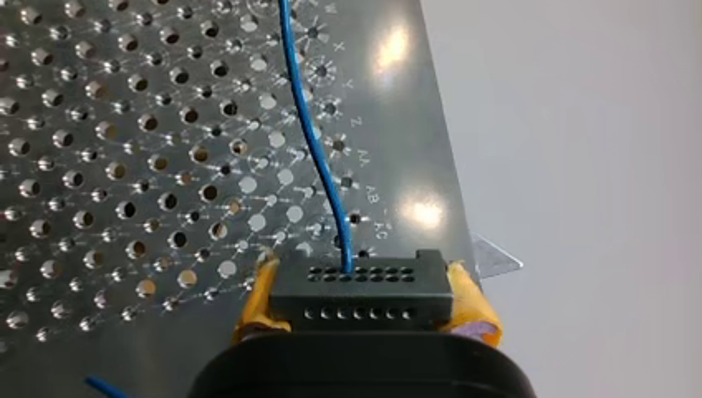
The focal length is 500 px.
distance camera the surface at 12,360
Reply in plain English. It's roughly 238 mm from the lens.
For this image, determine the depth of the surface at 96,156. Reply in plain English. Close to 244 mm.
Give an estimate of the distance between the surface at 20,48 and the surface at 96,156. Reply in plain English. About 61 mm.
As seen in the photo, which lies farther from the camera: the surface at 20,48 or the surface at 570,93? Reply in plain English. That would be the surface at 570,93.
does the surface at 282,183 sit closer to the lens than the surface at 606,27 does yes
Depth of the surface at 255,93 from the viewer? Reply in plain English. The depth is 256 mm.
